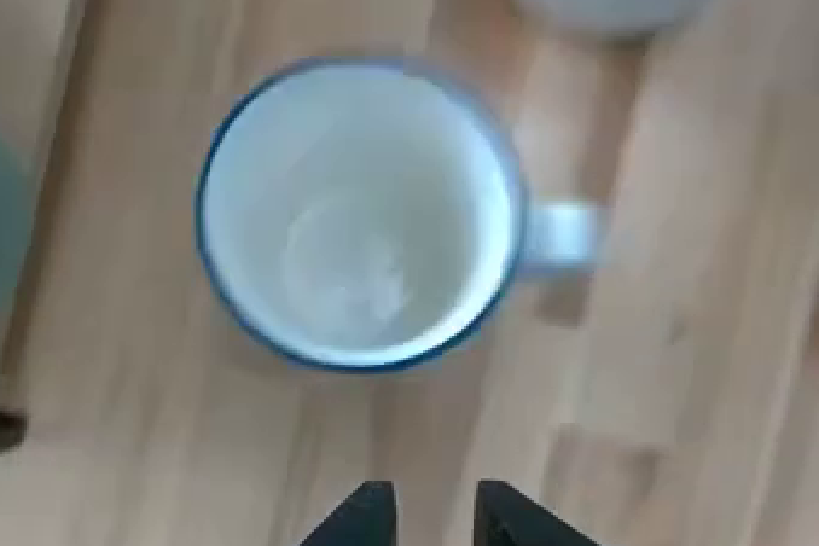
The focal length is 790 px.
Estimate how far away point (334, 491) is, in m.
0.309
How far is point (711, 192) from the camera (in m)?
0.310
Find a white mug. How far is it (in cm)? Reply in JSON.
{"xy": [363, 213], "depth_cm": 30.4}
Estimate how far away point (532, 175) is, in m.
0.308
